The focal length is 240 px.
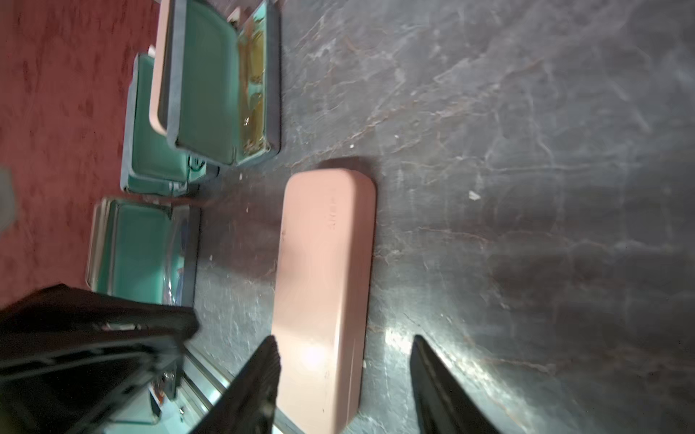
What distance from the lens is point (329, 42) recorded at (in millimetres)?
218

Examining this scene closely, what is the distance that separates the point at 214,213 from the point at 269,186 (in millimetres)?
128

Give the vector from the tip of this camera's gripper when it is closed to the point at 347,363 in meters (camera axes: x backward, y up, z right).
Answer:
(-0.060, -0.038, 0.002)

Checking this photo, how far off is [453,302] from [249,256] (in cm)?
21.2

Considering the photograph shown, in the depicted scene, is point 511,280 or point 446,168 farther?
point 446,168

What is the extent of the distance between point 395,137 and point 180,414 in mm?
432

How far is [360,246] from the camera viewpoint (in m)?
0.158

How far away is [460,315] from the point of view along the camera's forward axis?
134 millimetres

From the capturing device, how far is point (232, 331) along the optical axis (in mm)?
280

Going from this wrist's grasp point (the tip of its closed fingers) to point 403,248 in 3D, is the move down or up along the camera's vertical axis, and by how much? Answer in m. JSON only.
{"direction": "up", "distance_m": 0.029}

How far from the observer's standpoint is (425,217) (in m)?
0.151

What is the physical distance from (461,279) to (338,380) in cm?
9.3

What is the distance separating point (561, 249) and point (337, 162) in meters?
0.148

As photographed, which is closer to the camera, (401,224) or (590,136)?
(590,136)

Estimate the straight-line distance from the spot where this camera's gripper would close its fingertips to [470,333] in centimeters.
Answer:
7.6

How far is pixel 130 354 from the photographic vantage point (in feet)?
0.385

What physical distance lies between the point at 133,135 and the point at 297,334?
0.330m

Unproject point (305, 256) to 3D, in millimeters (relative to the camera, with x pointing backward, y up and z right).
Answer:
(-172, -28, -26)

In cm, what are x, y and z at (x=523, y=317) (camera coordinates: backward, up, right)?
(-11.6, -4.6, 8.7)

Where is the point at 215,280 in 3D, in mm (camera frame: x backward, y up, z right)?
(-316, -81, -165)

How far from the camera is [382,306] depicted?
0.165 meters

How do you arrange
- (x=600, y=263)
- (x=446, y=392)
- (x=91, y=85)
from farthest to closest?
(x=91, y=85)
(x=600, y=263)
(x=446, y=392)

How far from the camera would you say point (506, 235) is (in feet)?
0.406

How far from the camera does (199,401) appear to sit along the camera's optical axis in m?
0.311

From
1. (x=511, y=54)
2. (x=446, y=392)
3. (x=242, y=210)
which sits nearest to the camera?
(x=446, y=392)

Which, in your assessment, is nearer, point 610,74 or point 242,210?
point 610,74

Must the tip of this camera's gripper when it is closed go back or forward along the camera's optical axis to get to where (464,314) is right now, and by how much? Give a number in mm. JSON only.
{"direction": "forward", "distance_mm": 37}
